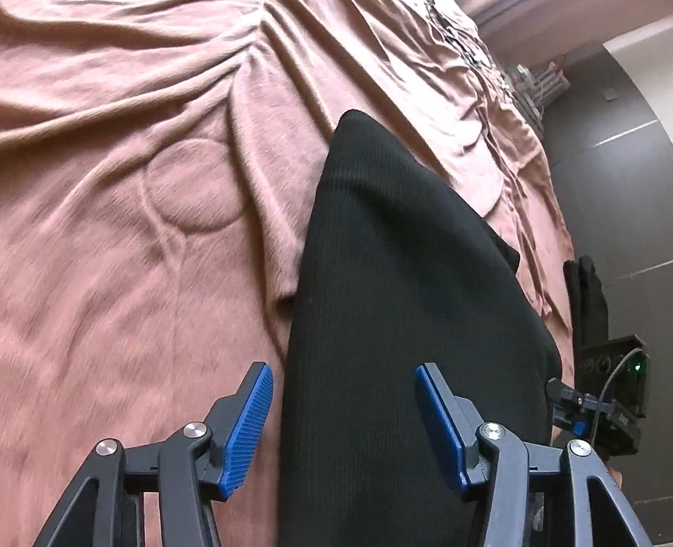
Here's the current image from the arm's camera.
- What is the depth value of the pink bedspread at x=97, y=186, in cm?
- The camera is 10.5 cm from the pink bedspread at x=97, y=186.
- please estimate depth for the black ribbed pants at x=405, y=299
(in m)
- Looks like 0.165 m.
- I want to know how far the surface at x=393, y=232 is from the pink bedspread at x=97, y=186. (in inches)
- Around 6.0 in, point to point.
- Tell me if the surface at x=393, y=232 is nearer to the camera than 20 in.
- yes
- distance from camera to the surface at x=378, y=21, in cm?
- Somewhere near 33.4 cm.
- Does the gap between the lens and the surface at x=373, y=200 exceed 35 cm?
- no
